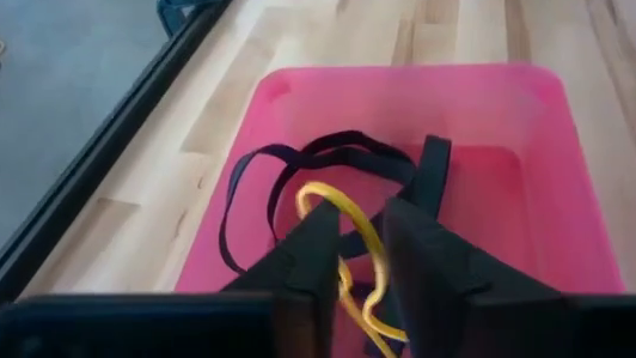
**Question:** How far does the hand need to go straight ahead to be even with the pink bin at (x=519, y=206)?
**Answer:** 12.2cm.

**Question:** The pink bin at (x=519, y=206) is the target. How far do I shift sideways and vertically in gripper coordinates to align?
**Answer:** Right 11.2cm, then down 6.5cm.

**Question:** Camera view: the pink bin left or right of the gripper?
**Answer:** Right.

